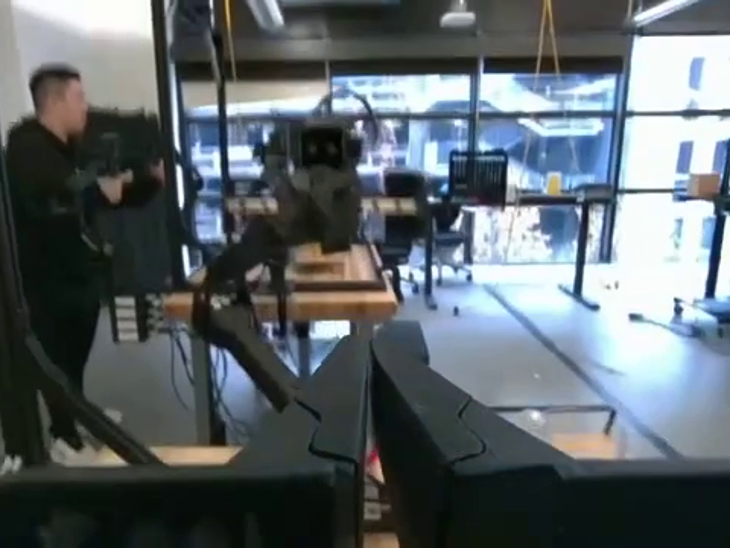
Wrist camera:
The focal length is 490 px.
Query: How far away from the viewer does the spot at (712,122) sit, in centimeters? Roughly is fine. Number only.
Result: 471
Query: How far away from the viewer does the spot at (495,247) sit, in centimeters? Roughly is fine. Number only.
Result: 479
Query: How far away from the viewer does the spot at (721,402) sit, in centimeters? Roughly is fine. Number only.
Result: 279
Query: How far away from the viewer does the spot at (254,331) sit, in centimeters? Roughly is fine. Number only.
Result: 71
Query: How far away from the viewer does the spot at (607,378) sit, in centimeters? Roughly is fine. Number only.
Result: 306
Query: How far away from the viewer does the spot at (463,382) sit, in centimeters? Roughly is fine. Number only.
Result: 293
